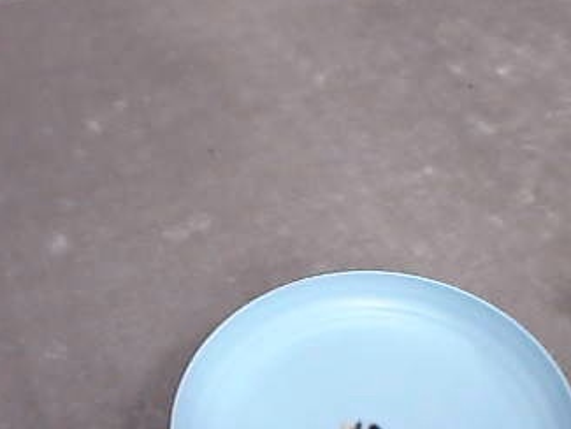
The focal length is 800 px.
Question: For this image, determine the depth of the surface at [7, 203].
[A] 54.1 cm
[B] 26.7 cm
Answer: [A] 54.1 cm

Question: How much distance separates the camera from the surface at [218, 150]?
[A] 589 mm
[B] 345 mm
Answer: [A] 589 mm

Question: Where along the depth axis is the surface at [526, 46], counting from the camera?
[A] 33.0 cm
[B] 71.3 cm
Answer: [B] 71.3 cm

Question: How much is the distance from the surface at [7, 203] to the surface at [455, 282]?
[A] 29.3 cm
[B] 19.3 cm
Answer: [A] 29.3 cm

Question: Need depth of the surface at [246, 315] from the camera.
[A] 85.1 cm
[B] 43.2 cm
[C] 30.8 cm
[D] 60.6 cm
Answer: [B] 43.2 cm

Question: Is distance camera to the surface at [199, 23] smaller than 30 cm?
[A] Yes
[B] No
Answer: [B] No

